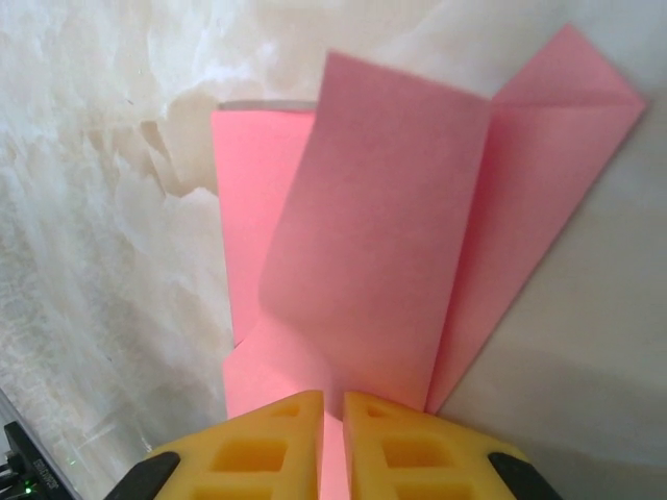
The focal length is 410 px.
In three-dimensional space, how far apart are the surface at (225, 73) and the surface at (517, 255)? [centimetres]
7.1 centimeters
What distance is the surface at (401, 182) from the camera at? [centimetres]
7.0 centimeters
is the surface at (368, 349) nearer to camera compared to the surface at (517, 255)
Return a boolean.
False
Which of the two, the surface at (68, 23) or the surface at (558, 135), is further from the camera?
The surface at (68, 23)
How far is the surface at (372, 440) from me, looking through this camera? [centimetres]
6.7 centimeters
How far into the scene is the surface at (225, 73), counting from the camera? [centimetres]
8.9 centimeters
